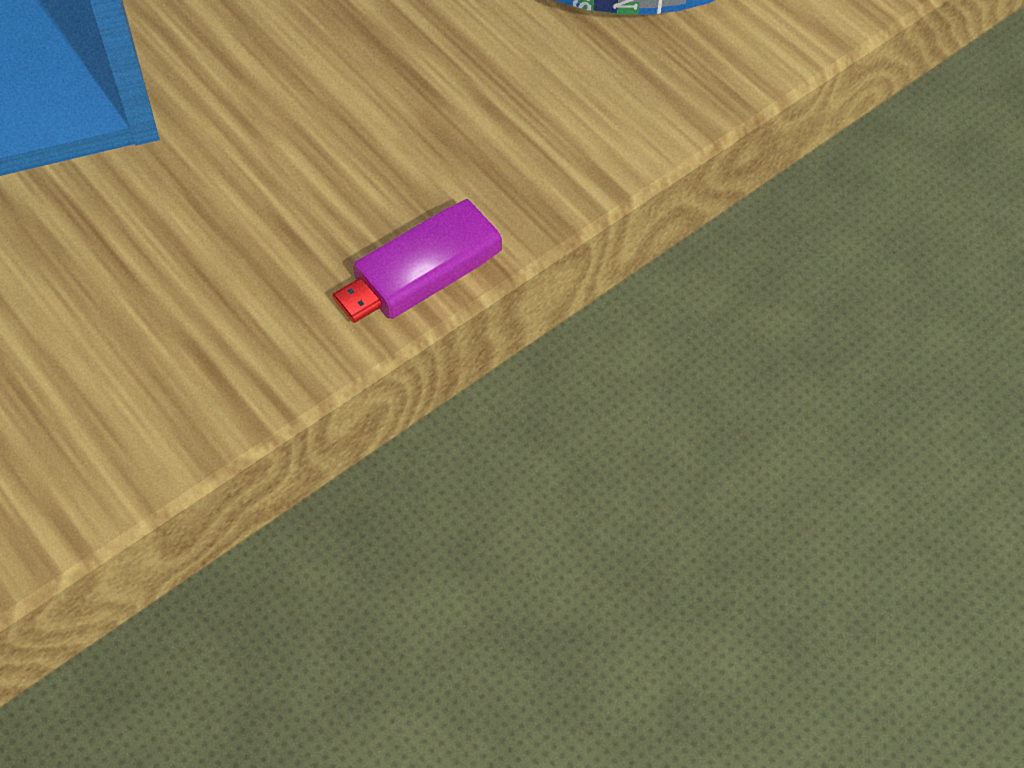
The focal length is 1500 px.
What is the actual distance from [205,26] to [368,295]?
0.089m

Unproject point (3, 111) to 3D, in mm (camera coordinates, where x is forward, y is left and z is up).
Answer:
(327, 111, 59)

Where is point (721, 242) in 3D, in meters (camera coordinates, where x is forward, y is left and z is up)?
(1.312, -0.183, 0.124)

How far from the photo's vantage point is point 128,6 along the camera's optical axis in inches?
13.81

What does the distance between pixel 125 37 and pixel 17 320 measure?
0.201ft

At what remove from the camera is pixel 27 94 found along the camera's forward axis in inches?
12.97

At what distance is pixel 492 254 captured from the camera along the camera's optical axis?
1.023ft

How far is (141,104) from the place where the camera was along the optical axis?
320 mm

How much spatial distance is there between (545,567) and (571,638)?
0.199ft

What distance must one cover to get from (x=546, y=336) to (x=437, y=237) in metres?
0.953

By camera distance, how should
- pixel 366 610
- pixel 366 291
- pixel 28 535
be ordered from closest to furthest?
pixel 28 535 < pixel 366 291 < pixel 366 610

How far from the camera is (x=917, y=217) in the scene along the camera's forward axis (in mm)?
1329

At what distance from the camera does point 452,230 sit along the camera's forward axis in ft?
1.015

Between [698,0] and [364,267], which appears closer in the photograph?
[364,267]

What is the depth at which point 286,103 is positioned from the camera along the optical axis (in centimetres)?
33.6

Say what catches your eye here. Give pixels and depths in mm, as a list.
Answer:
- plug (419, 262): 305 mm

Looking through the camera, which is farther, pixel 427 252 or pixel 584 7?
pixel 584 7

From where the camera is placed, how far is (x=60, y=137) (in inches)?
12.73
